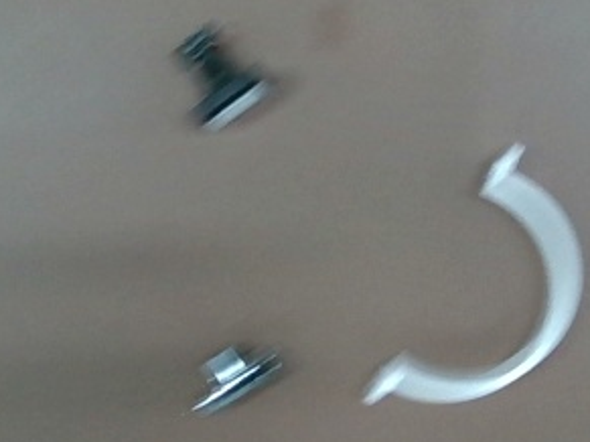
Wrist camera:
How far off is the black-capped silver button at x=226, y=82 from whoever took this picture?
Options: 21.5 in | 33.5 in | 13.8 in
21.5 in
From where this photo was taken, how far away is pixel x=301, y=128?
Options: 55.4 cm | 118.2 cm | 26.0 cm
55.4 cm
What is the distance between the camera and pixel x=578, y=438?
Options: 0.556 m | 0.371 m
0.556 m
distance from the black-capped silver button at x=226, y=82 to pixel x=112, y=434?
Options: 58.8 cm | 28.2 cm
28.2 cm
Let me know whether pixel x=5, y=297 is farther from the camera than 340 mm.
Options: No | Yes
Yes
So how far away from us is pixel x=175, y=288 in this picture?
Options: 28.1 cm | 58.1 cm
58.1 cm
